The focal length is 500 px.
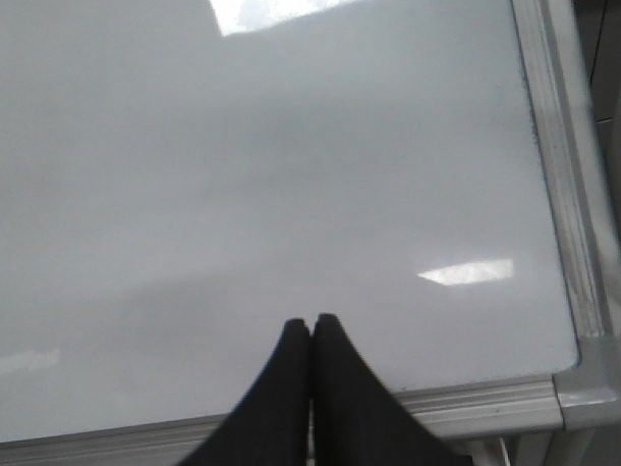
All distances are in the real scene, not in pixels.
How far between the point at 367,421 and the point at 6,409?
0.698 feet

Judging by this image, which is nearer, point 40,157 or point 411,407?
point 411,407

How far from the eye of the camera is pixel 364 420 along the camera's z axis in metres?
0.074

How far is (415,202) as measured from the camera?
19.5cm

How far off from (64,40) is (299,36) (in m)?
0.104

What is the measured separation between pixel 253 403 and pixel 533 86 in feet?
0.537

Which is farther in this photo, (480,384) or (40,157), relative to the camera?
(40,157)

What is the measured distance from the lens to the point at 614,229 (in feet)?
0.596

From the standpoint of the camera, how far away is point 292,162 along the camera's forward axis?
20.4 cm

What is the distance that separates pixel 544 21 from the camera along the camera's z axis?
187 mm

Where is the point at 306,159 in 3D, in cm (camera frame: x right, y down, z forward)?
(-0.1, -3.0, 20.3)

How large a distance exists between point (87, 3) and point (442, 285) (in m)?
0.193

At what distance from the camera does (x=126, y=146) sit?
0.704ft

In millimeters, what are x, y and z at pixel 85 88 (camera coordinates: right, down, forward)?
(-98, -63, 217)

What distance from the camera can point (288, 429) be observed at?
0.236 feet

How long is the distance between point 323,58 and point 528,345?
13.7cm

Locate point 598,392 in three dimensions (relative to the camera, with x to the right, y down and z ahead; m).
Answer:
(0.103, 0.057, 0.181)

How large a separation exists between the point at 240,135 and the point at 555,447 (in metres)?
0.181

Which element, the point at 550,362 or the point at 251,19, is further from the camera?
the point at 251,19

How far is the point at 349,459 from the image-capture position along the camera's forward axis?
64mm

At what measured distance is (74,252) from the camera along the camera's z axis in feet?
0.706
